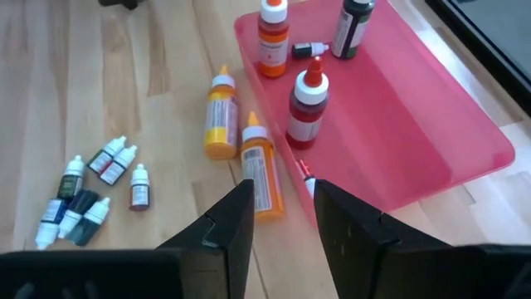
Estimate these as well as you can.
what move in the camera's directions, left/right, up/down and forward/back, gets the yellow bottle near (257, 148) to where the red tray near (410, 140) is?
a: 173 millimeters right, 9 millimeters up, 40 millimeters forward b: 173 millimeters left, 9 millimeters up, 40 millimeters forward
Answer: a
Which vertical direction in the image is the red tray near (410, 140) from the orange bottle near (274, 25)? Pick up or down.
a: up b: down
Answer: b
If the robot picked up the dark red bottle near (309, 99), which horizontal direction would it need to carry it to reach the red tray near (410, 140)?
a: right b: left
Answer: a
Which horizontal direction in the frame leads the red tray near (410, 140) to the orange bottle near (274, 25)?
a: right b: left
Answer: b
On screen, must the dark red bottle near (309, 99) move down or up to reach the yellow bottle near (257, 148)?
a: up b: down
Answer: b
